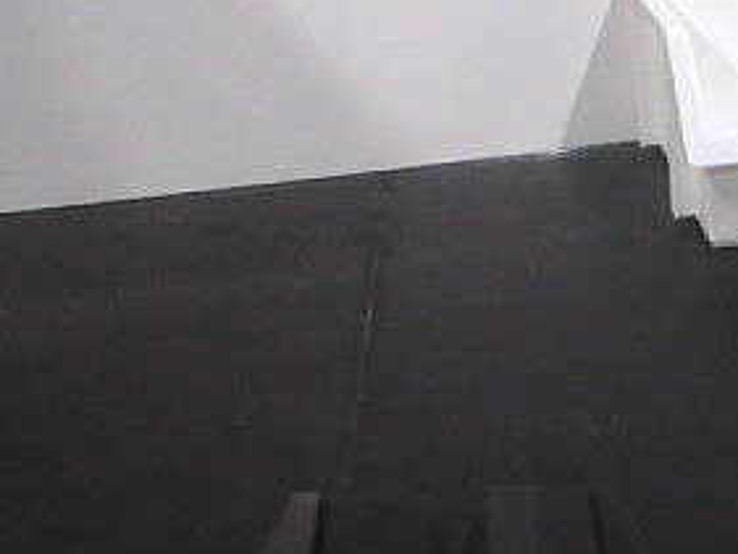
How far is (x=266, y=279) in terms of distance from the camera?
711mm

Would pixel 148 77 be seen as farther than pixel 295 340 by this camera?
Yes

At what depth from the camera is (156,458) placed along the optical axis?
54.3 cm

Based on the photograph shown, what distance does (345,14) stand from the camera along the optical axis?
0.833 meters

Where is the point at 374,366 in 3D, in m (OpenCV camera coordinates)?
(0.003, 0.041, 0.592)

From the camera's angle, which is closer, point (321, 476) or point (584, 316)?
point (321, 476)

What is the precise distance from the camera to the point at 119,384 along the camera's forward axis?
61.5cm

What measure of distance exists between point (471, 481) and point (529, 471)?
22 millimetres

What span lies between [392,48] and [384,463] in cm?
39.8

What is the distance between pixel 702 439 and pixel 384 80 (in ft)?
1.396

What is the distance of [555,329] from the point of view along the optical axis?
1.961 ft

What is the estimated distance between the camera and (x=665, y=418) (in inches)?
19.90

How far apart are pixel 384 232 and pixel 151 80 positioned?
0.695 ft

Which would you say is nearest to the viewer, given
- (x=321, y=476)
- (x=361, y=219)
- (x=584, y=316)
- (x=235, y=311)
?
(x=321, y=476)

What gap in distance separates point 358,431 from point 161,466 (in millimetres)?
81

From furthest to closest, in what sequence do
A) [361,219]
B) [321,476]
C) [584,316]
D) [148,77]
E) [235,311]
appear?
1. [148,77]
2. [361,219]
3. [235,311]
4. [584,316]
5. [321,476]

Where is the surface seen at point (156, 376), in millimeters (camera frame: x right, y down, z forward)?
(-99, 47, 615)

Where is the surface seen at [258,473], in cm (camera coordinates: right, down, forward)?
(-4.3, 7.8, 51.8)

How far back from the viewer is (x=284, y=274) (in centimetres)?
71.5

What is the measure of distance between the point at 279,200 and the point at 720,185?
30.7 cm

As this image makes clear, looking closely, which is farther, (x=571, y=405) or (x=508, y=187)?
(x=508, y=187)

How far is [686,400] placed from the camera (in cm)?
51.7

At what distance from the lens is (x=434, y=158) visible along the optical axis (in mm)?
866
